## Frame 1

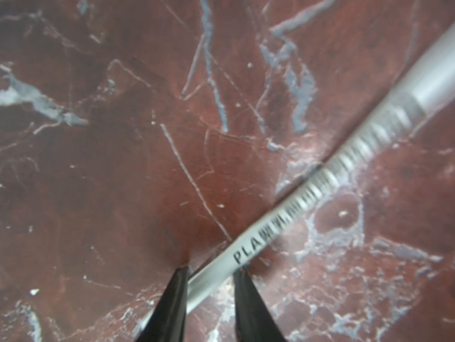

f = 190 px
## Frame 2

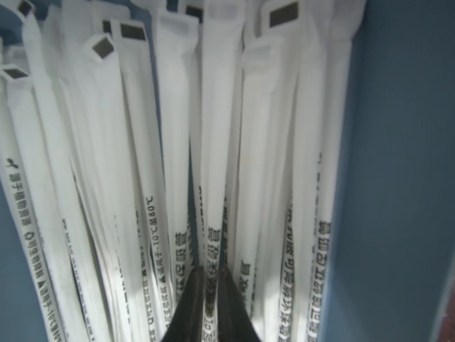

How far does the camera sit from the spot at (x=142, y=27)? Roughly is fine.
75 mm
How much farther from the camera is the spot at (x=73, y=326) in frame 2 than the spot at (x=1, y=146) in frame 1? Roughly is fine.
23 mm
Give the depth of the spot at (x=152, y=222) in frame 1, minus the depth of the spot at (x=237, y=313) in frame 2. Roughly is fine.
25 mm
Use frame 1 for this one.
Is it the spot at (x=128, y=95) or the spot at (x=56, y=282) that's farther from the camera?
the spot at (x=56, y=282)
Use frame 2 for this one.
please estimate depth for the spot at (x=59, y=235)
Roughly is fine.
94 mm
